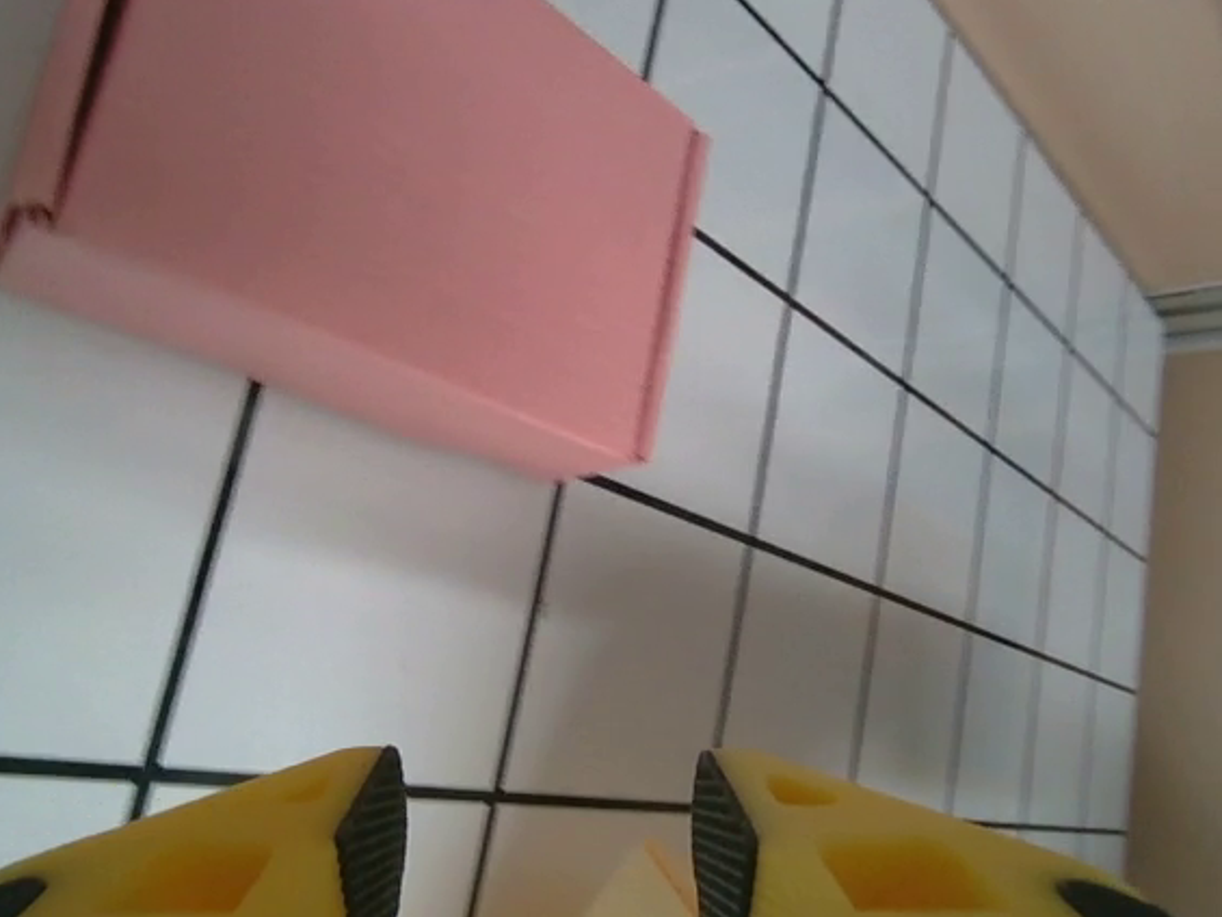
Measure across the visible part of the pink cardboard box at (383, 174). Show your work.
Physical span ≈ 15.5 cm
Edges: (46, 73), (682, 265)
Span in the image = √((682 - 46)² + (265 - 73)²) = 664 px
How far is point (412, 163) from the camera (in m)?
0.183
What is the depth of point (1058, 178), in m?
0.543
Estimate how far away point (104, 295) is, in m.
0.164
